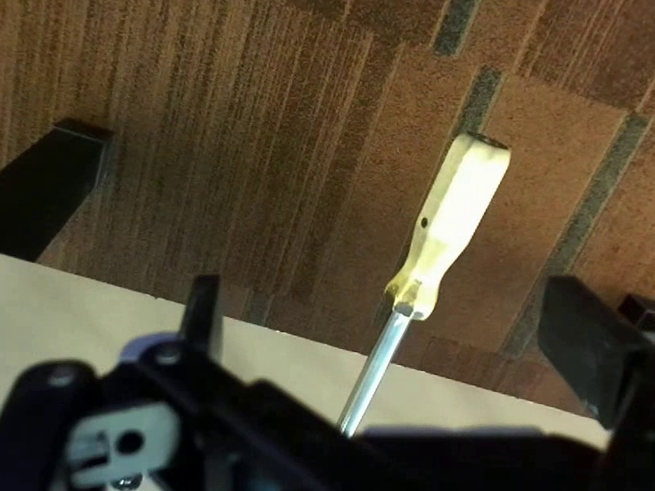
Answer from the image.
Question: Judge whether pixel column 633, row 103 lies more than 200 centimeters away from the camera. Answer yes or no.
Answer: No.

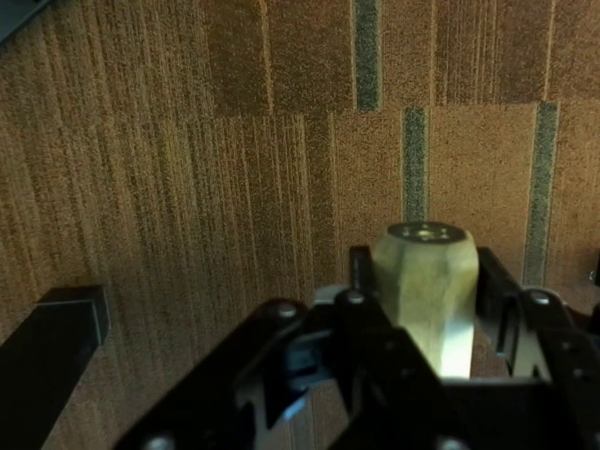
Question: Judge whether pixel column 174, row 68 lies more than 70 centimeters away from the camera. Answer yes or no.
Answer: Yes.

